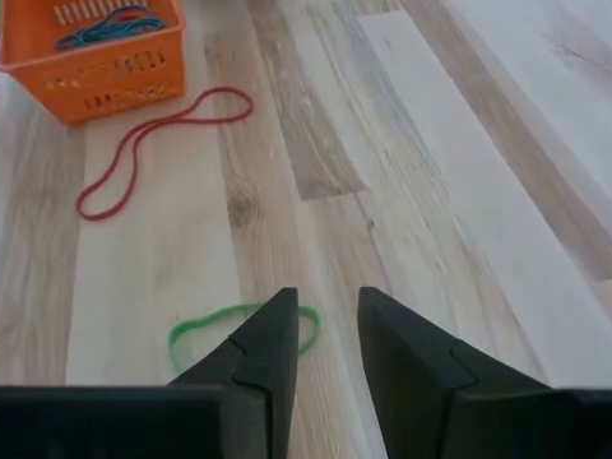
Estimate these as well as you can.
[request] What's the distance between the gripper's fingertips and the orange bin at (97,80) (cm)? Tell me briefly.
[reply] 24.4cm, roughly.
